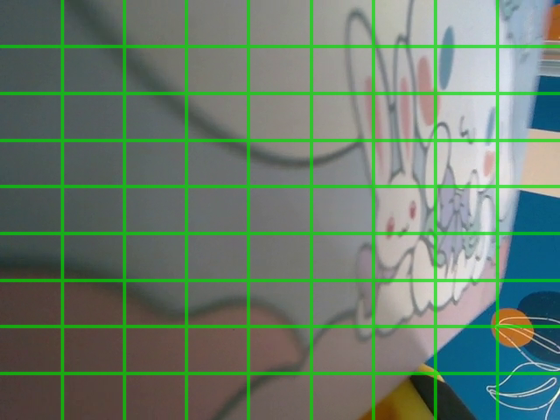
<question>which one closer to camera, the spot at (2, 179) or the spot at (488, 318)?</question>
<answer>The spot at (2, 179)</answer>
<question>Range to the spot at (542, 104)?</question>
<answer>60.2cm</answer>
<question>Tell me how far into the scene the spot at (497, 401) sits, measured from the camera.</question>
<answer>55.3cm</answer>
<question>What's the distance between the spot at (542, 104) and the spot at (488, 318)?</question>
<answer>38.6cm</answer>
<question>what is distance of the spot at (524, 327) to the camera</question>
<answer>55.7cm</answer>
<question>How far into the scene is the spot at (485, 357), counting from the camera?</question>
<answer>57.0cm</answer>
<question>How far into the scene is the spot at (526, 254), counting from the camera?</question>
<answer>57.4cm</answer>
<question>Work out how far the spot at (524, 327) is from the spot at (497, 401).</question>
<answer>12.7cm</answer>
